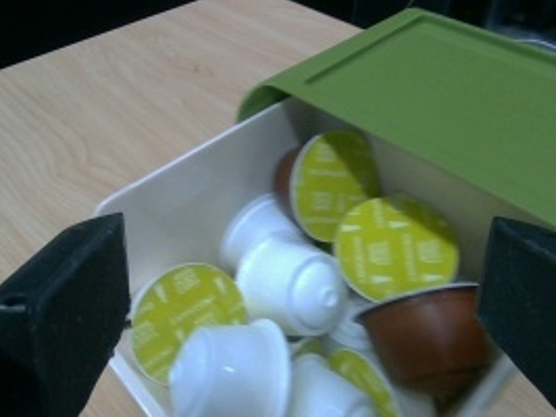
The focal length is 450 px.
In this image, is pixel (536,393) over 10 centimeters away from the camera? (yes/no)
yes

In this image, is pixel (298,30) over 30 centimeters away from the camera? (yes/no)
yes

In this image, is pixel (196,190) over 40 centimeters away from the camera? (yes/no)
no

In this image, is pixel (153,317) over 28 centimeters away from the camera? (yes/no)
no

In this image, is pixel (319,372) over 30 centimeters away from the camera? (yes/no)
no

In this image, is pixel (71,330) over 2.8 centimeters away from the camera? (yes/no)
yes

